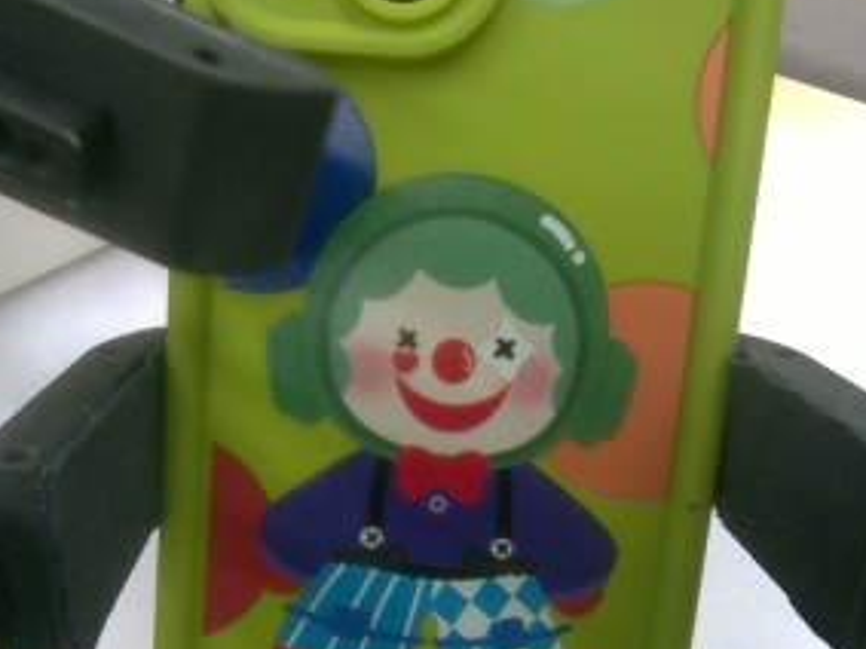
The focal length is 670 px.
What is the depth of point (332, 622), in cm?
8.2
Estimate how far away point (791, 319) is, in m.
0.246
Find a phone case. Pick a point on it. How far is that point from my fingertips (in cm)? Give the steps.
Where the fingertips would meet: pixel (427, 369), depth ≈ 11.2 cm
Phone case: pixel (445, 390), depth ≈ 7.8 cm
Forward = object depth − fingertip depth = 7.8 − 11.2 = -3.4 cm
Right of the fingertips ≈ -0.1 cm
Down from the fingertips ≈ 0.0 cm
Total distance = √(forward² + right² + down²) = √((-3.4)² + (-0.1)² + 0.0²) = 3.4 cm
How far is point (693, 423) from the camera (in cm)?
7.7
